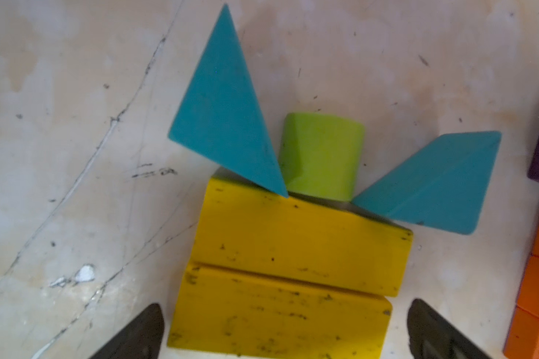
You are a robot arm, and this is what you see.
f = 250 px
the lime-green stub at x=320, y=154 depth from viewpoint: 9.5 cm.
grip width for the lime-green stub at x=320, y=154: 3.2 cm.
